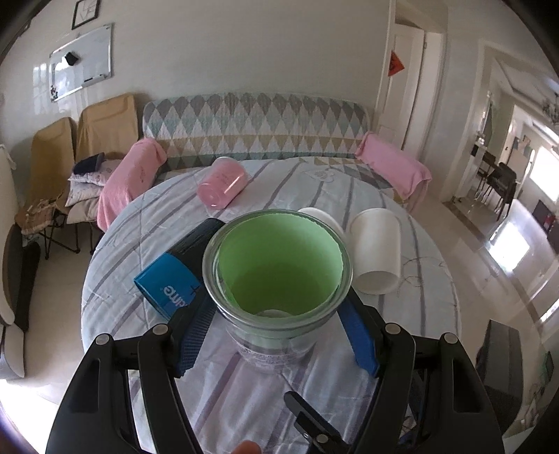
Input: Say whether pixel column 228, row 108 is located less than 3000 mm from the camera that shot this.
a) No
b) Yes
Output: b)
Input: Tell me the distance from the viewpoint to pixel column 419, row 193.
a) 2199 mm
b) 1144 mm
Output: b)
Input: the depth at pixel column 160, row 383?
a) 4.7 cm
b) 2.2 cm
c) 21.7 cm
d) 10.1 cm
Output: a)
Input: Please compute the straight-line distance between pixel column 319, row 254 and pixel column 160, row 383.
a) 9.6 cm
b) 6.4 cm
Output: a)
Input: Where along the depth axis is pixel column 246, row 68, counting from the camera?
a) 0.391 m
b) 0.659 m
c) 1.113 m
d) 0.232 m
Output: c)
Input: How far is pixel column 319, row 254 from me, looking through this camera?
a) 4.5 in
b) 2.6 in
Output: a)
